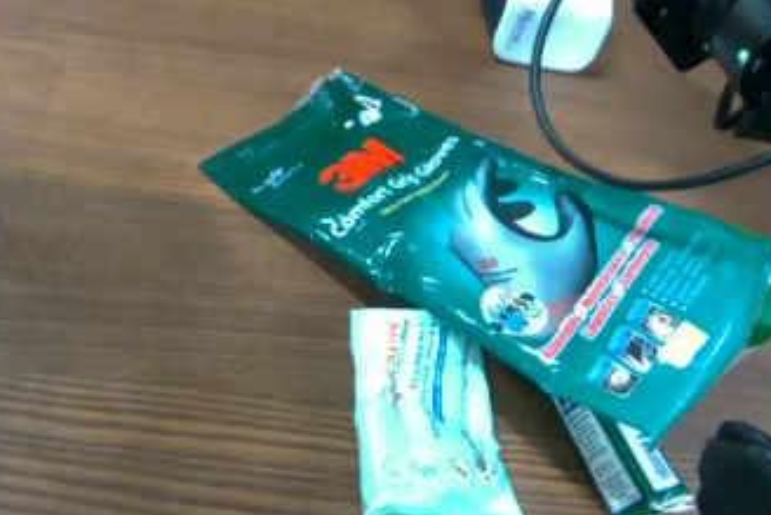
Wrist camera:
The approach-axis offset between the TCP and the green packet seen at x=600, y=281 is 24.7 cm.
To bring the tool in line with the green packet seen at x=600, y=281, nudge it right.
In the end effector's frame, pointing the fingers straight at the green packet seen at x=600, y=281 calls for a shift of 14.0 cm right and 12.9 cm down.
